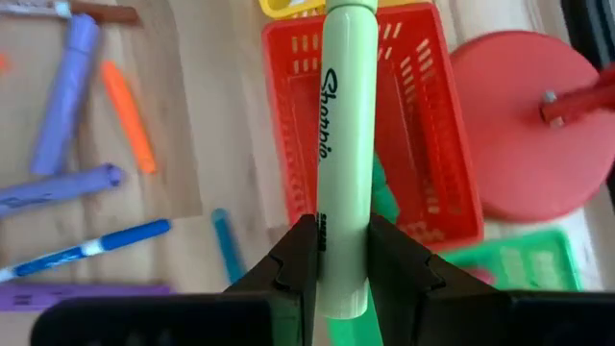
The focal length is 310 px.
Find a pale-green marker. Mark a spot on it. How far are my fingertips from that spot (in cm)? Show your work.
Where the fingertips would meet: at (343, 225), depth ≈ 10.9 cm
Pale-green marker: at (351, 25), depth ≈ 8.3 cm
Ahead = object depth - fingertip depth = 8.3 - 10.9 = -2.6 cm
Right of the fingertips ≈ -0.1 cm
Down from the fingertips ≈ -5.8 cm
Straight-line distance = √(ahead² + right² + down²) = √((-2.6)² + (-0.1)² + (-5.8)²) = 6.4 cm
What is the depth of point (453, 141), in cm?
19.5
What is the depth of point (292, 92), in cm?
23.8
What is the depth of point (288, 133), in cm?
20.5
